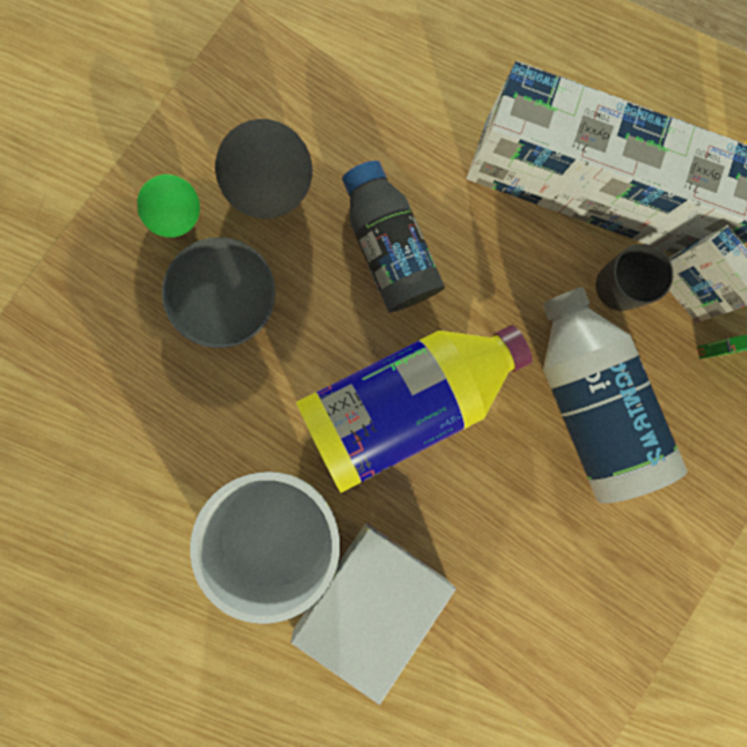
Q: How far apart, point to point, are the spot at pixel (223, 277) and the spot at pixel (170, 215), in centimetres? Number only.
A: 6
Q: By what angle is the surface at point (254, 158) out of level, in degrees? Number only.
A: 10
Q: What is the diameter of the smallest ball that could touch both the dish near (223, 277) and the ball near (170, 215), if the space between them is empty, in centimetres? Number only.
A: 1
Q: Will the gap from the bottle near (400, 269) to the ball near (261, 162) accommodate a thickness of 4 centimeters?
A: Nope
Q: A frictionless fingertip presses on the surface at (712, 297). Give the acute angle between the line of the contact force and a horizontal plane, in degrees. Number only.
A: 0
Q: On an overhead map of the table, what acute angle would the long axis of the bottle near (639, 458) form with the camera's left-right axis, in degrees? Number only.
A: 68
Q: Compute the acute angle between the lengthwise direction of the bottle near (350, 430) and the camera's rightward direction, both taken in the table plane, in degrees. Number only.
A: 27
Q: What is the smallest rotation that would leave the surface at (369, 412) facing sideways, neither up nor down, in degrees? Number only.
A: 82
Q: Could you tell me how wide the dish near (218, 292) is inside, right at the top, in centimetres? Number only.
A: 8
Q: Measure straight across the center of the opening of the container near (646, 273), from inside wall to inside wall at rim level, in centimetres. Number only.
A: 4
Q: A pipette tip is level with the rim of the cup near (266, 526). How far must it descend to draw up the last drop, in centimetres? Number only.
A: 7
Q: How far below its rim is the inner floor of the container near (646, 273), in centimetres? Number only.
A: 4
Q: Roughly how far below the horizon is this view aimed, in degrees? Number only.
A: 84
